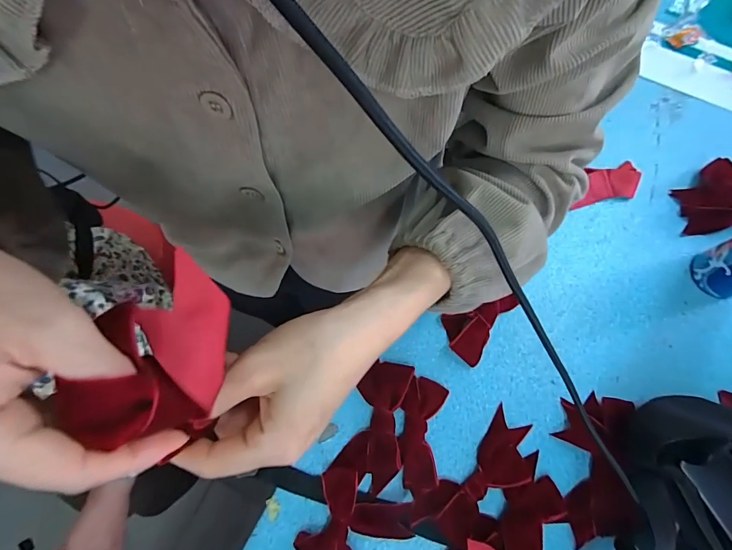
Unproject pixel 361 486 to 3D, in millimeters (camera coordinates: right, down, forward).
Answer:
(-3, 234, 425)

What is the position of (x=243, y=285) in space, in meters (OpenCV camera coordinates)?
(-0.124, 0.011, 0.403)

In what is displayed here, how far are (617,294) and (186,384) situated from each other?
1.643ft

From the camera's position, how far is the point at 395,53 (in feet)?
0.548

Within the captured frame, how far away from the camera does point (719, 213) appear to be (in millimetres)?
468

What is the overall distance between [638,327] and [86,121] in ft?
1.836

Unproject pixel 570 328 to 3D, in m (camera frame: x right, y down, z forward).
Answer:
(0.254, 0.067, 0.466)

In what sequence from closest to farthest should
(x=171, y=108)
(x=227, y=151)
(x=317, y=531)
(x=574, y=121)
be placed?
(x=171, y=108)
(x=227, y=151)
(x=574, y=121)
(x=317, y=531)

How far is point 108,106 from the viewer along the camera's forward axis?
7.73 inches

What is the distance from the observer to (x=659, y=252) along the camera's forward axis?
1.591 feet

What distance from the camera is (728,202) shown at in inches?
18.15

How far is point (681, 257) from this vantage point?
482 mm

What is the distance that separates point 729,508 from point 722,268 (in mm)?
253

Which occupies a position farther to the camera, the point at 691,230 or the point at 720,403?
the point at 691,230

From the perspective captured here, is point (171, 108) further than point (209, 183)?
No

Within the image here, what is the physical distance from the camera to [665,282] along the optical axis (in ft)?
1.554

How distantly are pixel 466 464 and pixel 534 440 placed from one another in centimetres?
8.4

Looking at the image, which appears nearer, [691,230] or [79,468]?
[79,468]

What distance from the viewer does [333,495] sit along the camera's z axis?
1.366ft

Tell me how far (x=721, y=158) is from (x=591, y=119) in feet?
1.416

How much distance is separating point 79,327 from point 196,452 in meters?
0.085

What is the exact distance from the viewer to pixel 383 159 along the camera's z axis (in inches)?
9.04

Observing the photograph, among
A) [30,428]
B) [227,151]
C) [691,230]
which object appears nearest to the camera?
[30,428]
